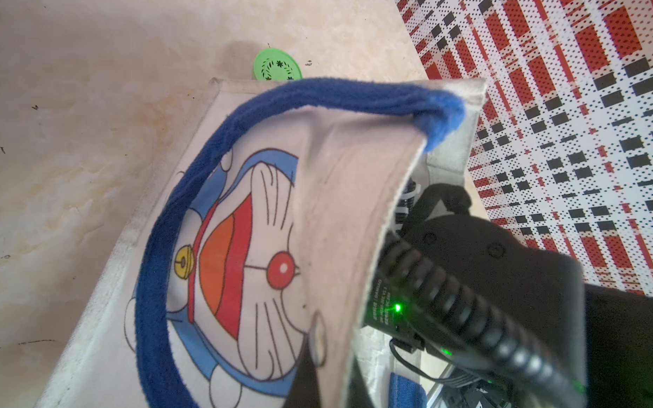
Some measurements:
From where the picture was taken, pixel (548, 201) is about 53.3 centimetres away.
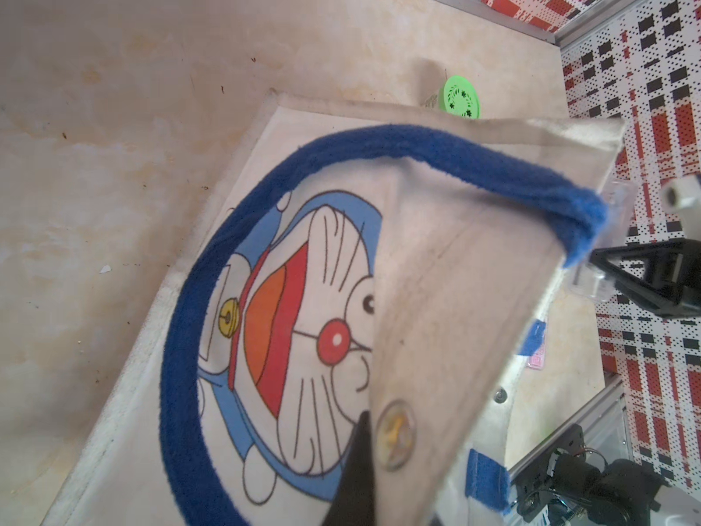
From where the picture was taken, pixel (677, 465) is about 58.4 centimetres away.
